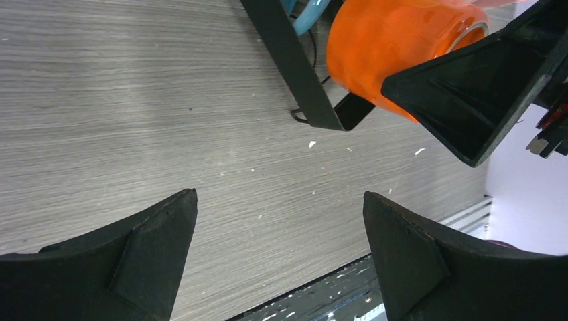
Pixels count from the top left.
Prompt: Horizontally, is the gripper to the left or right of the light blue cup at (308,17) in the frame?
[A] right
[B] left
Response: B

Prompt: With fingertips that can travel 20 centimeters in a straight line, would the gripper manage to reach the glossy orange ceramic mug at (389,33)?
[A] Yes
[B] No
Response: A

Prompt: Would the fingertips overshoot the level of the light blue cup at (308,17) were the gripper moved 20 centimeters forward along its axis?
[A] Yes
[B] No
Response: A

